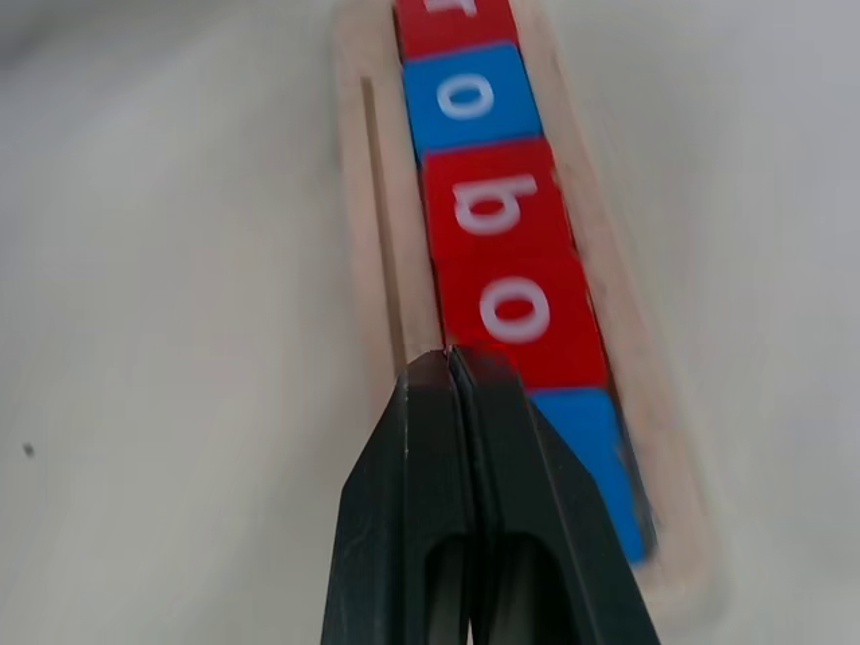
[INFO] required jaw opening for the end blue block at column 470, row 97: 33 mm
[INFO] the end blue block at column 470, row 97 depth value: 142 mm
